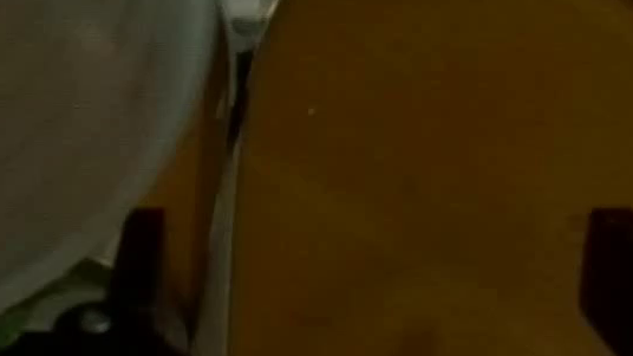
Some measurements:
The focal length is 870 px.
From the lens, the surface at column 201, row 205 is about 20.9 cm away.
Between the surface at column 566, row 121 and the surface at column 206, row 0, the one lying at greater depth is the surface at column 566, row 121.
The surface at column 223, row 43 lies at a distance from the surface at column 464, row 202 of about 7.0 cm.
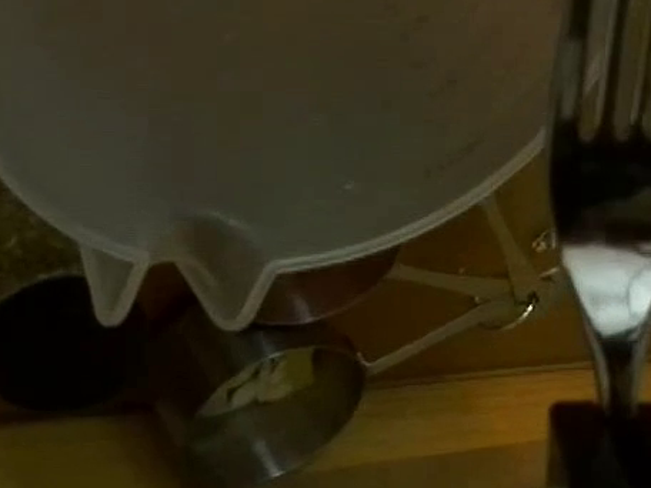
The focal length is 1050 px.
From the lens, the surface at column 361, row 423 is about 52.0 cm away.
Between the surface at column 413, row 320 and the surface at column 323, row 223, the one lying at greater depth is the surface at column 413, row 320.
The surface at column 416, row 465 lies at a distance from the surface at column 323, row 223 of about 26.5 cm.
